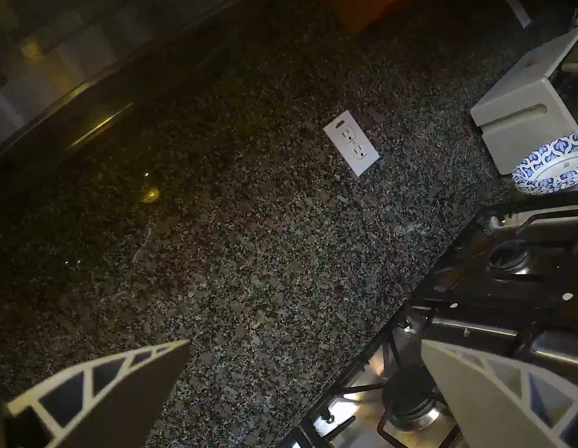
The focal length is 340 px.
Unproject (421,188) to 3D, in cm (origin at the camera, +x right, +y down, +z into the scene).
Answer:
(27.9, -7.8, 70.0)

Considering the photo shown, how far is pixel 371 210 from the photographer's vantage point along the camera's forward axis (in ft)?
2.14

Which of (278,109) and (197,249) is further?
(278,109)

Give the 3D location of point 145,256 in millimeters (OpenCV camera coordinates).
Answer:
(-219, 47, 506)

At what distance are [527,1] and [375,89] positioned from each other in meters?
0.80

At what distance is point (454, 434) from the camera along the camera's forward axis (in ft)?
1.03

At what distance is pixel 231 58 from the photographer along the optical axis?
0.58 m

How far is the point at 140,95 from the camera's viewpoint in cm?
50.8

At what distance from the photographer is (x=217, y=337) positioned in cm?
53.1

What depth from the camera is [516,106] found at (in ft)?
2.14

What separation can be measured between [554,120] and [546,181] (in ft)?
0.62

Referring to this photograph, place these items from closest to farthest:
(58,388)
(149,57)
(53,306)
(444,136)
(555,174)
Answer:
1. (58,388)
2. (53,306)
3. (149,57)
4. (555,174)
5. (444,136)

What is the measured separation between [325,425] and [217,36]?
64.7 cm

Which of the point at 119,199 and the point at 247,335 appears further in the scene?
the point at 247,335

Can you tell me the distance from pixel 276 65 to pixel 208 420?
61.6cm

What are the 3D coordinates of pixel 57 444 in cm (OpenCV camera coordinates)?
(-4.4, 4.0, 5.4)

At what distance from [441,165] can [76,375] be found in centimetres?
78.0

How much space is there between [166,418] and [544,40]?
56.76 inches

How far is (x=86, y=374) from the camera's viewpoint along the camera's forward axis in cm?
7.1

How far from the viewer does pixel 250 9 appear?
585 millimetres

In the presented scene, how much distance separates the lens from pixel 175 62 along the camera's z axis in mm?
529

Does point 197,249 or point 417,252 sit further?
point 417,252

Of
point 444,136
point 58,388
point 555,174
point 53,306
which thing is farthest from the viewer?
point 444,136
